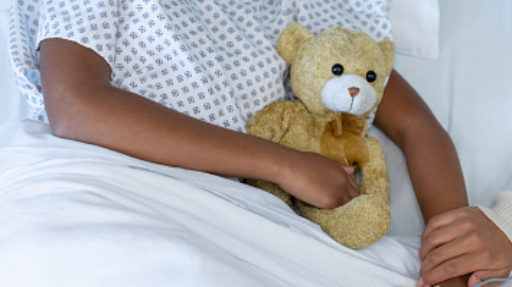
For the teddy bear, the width is 14.7 cm.
The estimated depth of the teddy bear from the camera is 110.6 cm.
The physical length of the teddy bear comes to roughly 24.0 cm.
